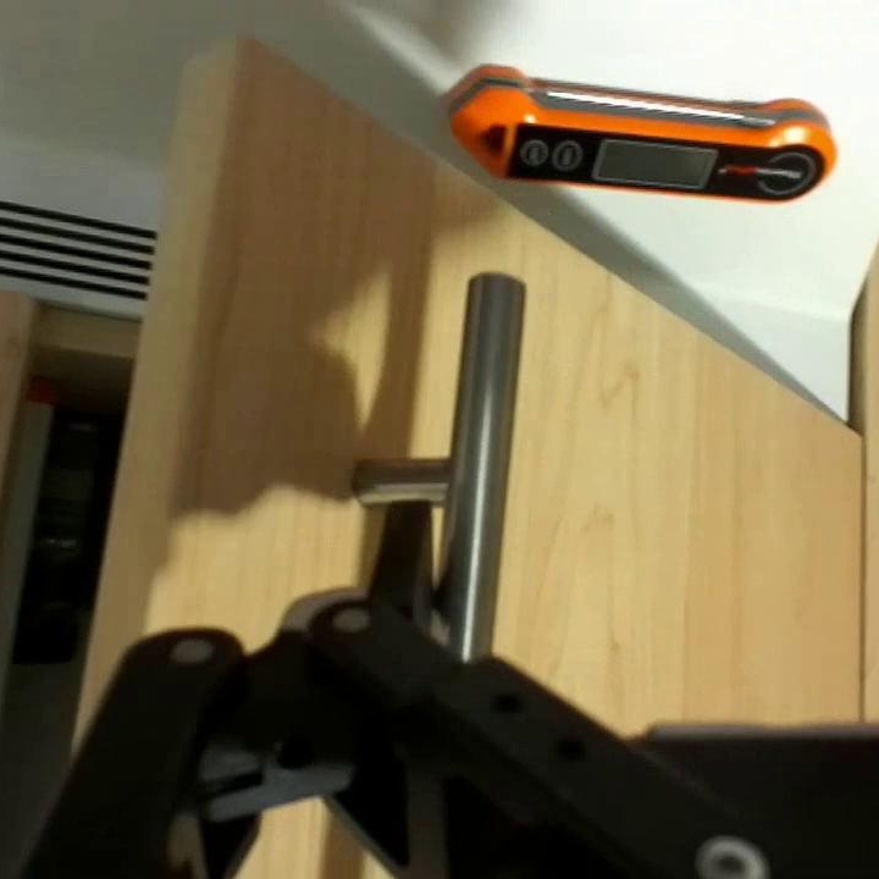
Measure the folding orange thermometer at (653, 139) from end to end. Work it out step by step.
True size ≈ 15.3 cm
Edges: (451, 116), (834, 160)
Apparent size = sqrt((834 - 451)^2 + (160 - 116)^2) = 386 px
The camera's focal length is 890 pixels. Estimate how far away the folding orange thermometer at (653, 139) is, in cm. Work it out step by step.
Distance from the camera = focal length * true size / apparent size = 890 * 15.3 / 386 = 35.3 cm
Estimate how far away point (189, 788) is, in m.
0.09
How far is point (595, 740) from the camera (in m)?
0.09
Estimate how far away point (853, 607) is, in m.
0.44
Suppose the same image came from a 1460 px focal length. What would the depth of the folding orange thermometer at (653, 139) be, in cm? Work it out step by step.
Distance from the camera = focal length * true size / apparent size = 1460 * 15.3 / 386 = 57.9 cm
